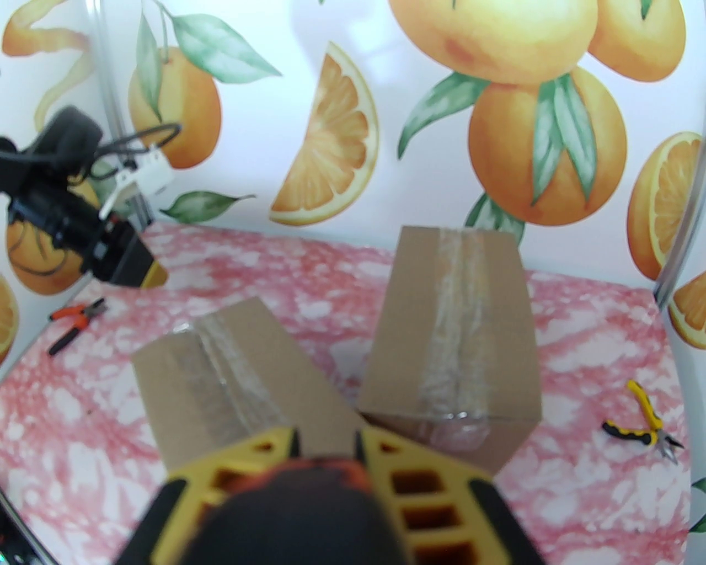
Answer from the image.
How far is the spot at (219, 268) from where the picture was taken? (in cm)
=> about 65.0 cm
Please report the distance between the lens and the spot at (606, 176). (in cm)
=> about 42.9 cm
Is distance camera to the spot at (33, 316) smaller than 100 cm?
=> yep
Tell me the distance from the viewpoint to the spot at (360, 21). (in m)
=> about 0.446 m
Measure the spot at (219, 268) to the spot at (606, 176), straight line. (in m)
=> about 0.686 m
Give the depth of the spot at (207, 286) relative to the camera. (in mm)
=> about 612 mm
